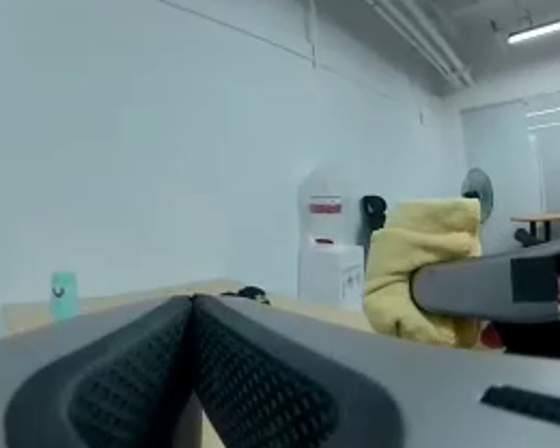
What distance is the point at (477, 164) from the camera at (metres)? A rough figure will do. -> 6.2 meters
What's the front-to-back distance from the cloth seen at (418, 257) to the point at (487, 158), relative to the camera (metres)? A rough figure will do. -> 5.9 meters
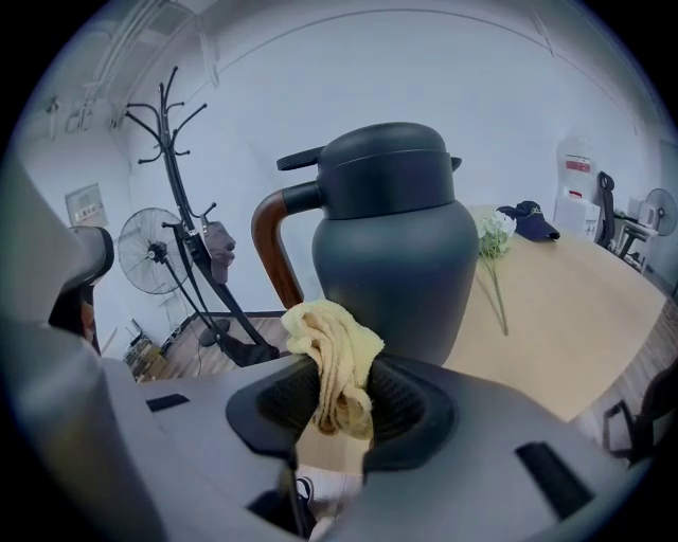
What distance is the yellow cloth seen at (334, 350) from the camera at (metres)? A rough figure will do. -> 0.1 meters
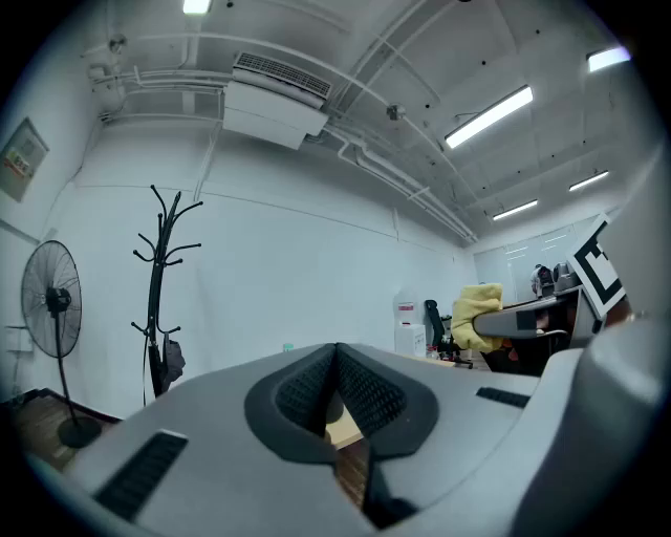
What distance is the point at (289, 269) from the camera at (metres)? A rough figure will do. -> 1.6 meters
